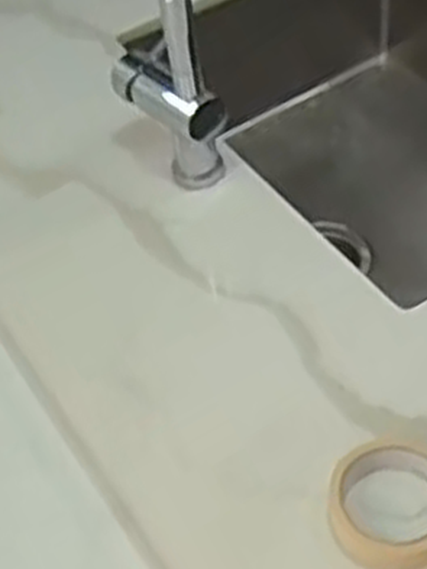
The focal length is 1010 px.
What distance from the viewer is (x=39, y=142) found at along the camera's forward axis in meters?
1.13

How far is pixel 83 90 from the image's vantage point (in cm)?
118.7

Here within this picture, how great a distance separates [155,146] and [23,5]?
0.34 metres

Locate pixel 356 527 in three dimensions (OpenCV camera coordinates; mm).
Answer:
(106, 180, 737)

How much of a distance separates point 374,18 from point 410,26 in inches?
2.03

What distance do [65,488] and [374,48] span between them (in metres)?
0.85

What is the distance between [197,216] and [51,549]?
0.38 m

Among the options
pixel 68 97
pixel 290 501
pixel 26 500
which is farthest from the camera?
pixel 68 97

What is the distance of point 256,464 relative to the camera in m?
0.80

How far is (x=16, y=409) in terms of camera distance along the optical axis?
91.5cm

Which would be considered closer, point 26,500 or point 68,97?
point 26,500

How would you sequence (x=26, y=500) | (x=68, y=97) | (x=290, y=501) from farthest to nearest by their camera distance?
(x=68, y=97)
(x=26, y=500)
(x=290, y=501)

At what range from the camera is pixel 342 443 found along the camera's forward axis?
30.84 inches

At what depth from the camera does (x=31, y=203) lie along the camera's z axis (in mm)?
1077

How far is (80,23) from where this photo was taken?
50.92 inches

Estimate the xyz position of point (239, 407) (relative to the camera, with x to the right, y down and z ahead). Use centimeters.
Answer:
(2.2, 10.4, 84.6)

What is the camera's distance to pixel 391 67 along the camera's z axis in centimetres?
146.2

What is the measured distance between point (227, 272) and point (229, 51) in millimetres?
564

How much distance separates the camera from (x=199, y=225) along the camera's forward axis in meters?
1.02

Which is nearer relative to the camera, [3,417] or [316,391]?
[316,391]

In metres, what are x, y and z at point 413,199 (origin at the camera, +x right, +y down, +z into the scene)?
(0.250, -0.106, 1.251)

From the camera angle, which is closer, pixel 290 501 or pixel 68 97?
pixel 290 501

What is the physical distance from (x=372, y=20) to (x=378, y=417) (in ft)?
2.54
